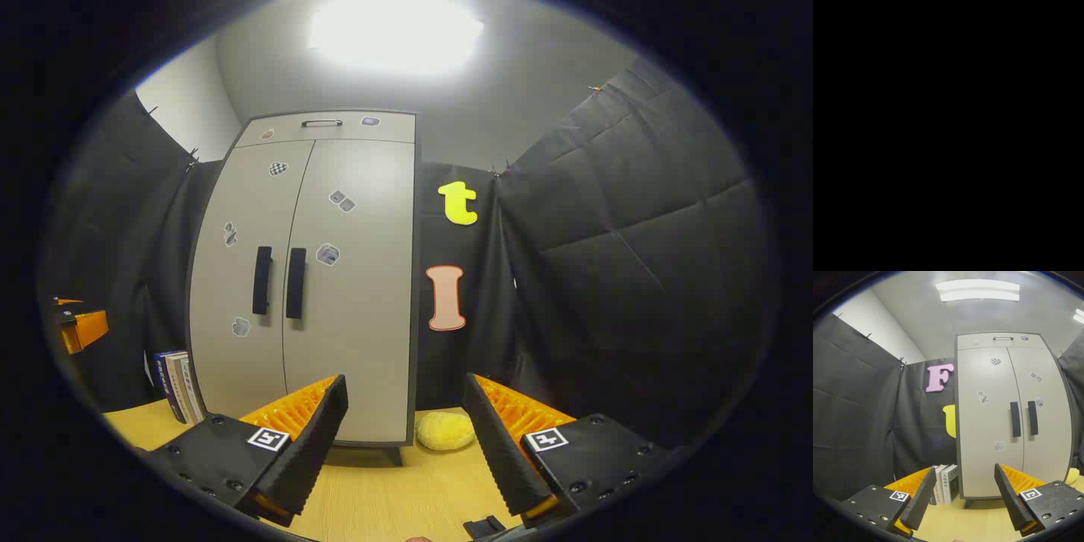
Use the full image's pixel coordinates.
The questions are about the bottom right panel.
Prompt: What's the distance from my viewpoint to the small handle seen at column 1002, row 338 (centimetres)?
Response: ~45cm.

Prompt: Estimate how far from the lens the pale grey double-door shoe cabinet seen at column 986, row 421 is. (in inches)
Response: ~16in.

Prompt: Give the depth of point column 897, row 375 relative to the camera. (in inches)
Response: ~46in.

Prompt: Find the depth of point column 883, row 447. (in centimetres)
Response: ~89cm.

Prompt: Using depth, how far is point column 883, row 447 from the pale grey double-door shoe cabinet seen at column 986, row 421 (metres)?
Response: ~0.92m.

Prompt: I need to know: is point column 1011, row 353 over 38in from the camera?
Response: Nope.

